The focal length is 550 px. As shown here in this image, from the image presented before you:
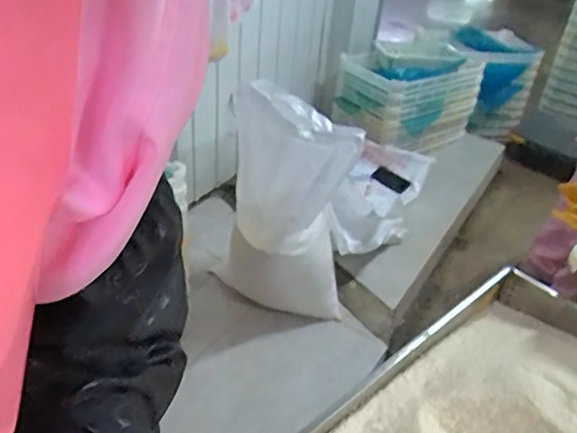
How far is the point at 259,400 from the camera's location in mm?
1485

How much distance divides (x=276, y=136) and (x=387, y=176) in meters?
1.059

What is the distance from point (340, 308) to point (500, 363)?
1.094 meters

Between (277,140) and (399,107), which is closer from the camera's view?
(277,140)

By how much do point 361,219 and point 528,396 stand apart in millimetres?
1108

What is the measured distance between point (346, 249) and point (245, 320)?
0.397 meters

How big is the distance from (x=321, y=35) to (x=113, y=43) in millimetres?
2406

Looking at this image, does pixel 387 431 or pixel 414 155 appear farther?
pixel 414 155

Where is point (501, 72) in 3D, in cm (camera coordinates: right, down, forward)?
(101.4, -68.4, 262.3)

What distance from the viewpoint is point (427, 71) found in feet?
7.930

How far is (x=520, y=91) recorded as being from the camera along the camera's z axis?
262.8 cm

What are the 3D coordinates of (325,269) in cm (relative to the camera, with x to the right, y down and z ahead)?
(10.5, 14.9, 156.0)

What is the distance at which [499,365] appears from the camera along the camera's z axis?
1.985 feet

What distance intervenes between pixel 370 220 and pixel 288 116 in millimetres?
458

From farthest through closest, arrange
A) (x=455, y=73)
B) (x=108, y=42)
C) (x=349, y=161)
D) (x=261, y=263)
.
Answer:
(x=455, y=73)
(x=261, y=263)
(x=349, y=161)
(x=108, y=42)

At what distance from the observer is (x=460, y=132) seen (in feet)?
7.956

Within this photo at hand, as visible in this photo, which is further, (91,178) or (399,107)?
(399,107)

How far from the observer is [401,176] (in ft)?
7.481

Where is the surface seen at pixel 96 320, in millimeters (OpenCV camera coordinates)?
(-110, 60, 314)

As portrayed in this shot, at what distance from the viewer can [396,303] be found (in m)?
1.847

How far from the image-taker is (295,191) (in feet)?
4.674

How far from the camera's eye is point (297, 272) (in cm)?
160.5

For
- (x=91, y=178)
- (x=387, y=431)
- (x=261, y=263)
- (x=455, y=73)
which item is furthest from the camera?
(x=455, y=73)
